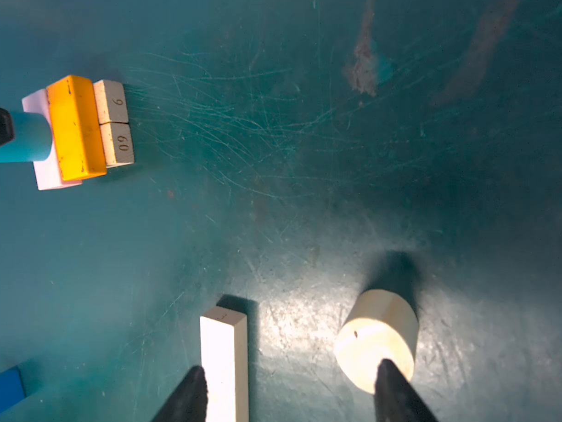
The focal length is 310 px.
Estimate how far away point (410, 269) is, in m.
0.14
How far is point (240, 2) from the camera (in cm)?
16.0
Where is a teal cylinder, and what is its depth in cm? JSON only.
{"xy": [33, 137], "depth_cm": 19.5}
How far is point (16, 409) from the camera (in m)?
0.35
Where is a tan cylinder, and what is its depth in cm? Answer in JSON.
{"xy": [379, 330], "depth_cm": 11.8}
